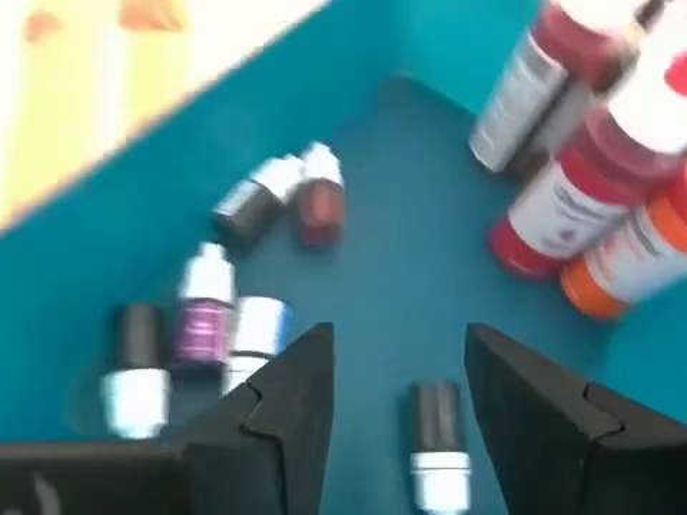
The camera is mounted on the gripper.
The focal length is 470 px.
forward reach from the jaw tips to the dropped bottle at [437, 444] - 27 mm
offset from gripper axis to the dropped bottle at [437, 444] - 16 mm to the right / 55 mm down
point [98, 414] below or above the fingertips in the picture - below
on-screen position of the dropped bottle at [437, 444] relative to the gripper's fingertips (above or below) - below
